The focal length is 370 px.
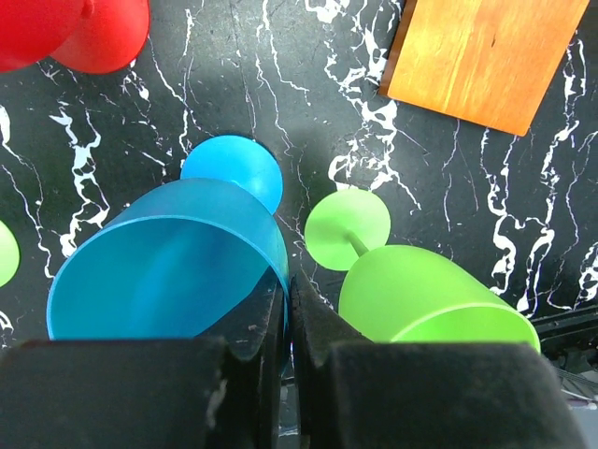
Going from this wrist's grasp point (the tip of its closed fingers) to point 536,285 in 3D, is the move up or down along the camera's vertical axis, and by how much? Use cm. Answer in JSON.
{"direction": "down", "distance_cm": 4.1}

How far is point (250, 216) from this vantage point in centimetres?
12.6

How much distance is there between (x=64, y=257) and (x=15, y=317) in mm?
71

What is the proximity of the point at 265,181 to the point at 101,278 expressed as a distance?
6.00 inches

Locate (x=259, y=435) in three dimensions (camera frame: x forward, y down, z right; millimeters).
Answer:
(66, 38, -6)

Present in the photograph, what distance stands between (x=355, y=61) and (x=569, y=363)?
1.364 ft

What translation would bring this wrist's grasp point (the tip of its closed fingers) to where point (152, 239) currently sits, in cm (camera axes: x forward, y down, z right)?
(1.0, -1.3, -5.9)

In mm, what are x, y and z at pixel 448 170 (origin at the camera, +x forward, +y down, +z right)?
(302, -47, 129)

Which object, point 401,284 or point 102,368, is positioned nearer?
point 102,368

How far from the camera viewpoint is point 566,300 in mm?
385

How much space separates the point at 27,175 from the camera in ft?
0.829

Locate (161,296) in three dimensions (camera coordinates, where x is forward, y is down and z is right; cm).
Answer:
(15.9, 3.0, -5.7)

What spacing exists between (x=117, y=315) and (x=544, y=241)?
14.69 inches

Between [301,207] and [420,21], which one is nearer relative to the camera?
[420,21]

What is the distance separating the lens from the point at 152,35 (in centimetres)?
23.1

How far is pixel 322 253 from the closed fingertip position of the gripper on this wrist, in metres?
0.165

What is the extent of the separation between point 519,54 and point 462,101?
49 millimetres

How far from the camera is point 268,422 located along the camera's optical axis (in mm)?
65

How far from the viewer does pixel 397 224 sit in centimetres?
31.5

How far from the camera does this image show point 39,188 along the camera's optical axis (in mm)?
257

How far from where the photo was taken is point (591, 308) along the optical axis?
0.392m

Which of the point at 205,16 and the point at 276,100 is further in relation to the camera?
the point at 276,100

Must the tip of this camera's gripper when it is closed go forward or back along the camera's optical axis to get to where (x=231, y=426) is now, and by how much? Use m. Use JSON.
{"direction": "back", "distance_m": 0.104}

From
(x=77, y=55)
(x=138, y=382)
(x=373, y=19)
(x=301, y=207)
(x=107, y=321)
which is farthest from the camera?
(x=301, y=207)

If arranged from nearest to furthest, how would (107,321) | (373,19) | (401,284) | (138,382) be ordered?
(138,382)
(107,321)
(401,284)
(373,19)

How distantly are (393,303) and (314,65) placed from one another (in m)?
0.176

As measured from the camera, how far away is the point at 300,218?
298mm
